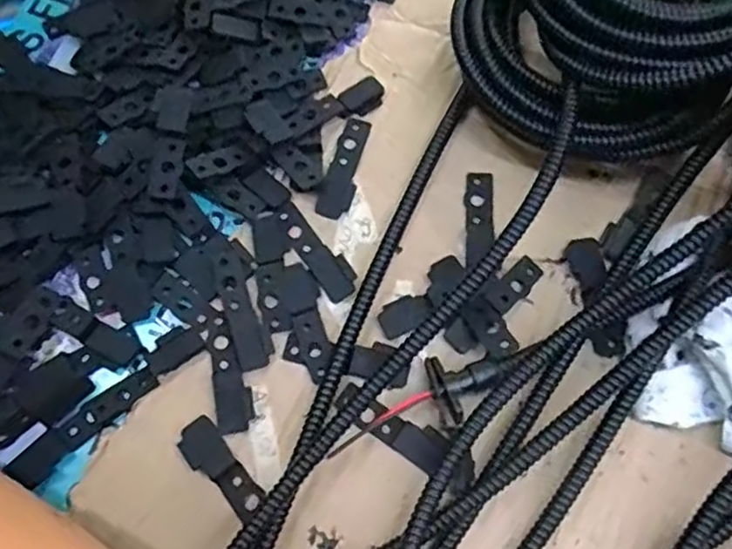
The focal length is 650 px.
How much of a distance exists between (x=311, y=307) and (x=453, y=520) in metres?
0.103

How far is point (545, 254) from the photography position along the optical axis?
288 millimetres

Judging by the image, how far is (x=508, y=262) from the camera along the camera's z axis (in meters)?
0.283

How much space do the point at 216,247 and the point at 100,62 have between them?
0.391ft

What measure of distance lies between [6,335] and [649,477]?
0.269 meters

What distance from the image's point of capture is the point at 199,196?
290 mm

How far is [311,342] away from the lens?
272 millimetres

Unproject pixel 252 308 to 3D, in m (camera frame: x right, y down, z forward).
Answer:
(-0.049, 0.015, 0.278)

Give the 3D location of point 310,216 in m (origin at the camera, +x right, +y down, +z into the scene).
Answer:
(-0.025, -0.026, 0.295)

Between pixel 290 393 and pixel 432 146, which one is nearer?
pixel 290 393

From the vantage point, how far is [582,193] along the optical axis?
0.987 ft

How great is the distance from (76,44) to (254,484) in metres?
0.237

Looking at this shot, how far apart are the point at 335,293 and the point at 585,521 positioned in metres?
0.136

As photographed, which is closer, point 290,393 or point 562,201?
point 290,393

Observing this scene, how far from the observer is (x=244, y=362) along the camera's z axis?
0.270 m

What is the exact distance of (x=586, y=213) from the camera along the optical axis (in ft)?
0.970

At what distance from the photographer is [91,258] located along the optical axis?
287 millimetres

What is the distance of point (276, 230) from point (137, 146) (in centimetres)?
7.2

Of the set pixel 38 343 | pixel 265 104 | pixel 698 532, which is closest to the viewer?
pixel 698 532

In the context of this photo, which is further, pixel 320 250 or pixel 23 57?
pixel 23 57

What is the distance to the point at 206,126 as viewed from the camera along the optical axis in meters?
0.297

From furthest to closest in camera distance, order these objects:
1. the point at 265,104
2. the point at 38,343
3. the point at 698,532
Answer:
the point at 265,104
the point at 38,343
the point at 698,532

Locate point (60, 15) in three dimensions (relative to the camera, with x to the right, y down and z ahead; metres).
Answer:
(-0.159, -0.135, 0.338)
